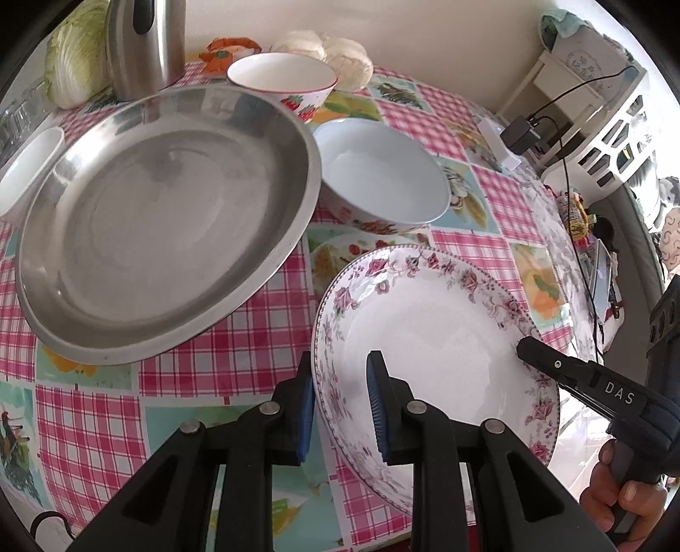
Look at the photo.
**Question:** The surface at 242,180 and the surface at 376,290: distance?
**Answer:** Approximately 4.8 inches.

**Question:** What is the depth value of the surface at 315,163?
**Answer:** Approximately 5.7 inches.

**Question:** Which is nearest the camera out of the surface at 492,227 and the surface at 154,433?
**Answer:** The surface at 154,433.

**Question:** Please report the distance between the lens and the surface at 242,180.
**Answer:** Approximately 6.5 inches.

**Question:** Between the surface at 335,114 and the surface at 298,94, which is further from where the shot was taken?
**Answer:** The surface at 335,114.

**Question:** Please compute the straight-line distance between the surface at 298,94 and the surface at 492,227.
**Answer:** Approximately 10.3 inches.

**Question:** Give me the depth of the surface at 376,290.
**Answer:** Approximately 6.5 inches.

